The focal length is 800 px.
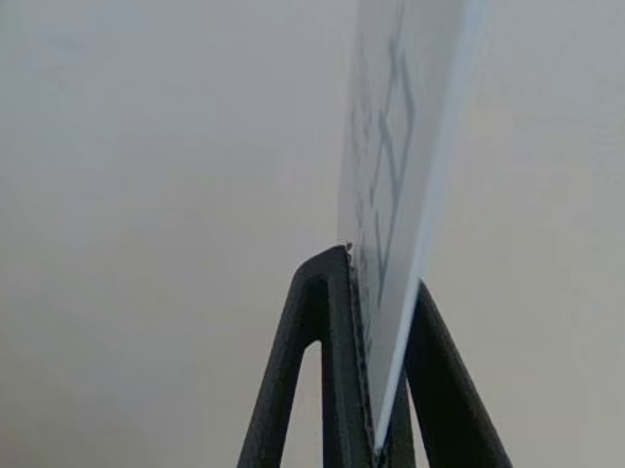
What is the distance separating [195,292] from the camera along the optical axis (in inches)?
18.35

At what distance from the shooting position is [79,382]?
1.949 ft

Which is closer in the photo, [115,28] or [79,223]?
[115,28]

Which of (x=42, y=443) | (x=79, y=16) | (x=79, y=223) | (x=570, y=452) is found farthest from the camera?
(x=42, y=443)

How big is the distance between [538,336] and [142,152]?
0.23m

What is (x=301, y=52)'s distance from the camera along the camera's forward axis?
13.86 inches

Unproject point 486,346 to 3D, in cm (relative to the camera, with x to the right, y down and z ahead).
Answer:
(7.8, 5.2, 36.0)

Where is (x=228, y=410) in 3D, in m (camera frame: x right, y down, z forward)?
(-0.054, 0.114, 0.499)

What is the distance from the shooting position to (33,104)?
0.48 m

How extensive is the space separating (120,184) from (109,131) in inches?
1.25

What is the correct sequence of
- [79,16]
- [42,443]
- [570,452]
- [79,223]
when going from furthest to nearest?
[42,443] → [79,223] → [79,16] → [570,452]

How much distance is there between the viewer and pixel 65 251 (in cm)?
52.7

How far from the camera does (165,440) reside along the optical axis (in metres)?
0.56

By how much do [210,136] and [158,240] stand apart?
0.292 feet

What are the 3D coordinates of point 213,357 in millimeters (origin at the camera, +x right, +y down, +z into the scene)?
(-61, 77, 483)

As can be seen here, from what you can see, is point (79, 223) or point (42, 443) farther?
point (42, 443)

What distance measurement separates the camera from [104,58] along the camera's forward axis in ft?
1.40

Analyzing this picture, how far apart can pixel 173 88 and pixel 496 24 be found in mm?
174

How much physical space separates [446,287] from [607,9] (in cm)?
13.6

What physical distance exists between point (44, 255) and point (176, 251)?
13.6cm

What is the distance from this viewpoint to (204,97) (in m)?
0.40

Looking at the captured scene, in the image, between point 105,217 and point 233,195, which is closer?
point 233,195

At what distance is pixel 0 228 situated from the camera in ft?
1.85
